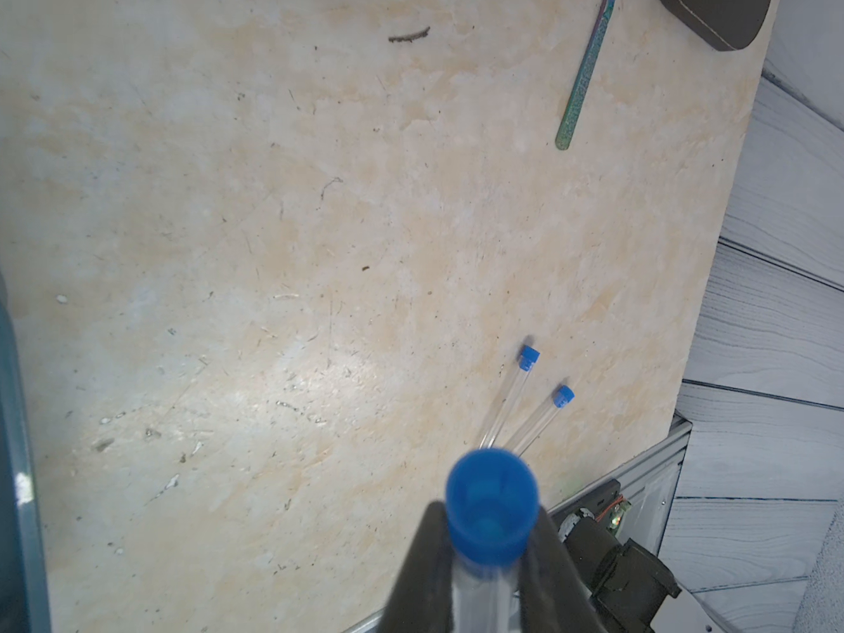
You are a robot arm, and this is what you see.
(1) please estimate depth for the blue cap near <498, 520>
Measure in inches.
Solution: 2.9 in
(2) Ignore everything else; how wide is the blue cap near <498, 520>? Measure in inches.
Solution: 0.6 in
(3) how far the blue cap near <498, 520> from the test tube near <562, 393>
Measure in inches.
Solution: 15.8 in
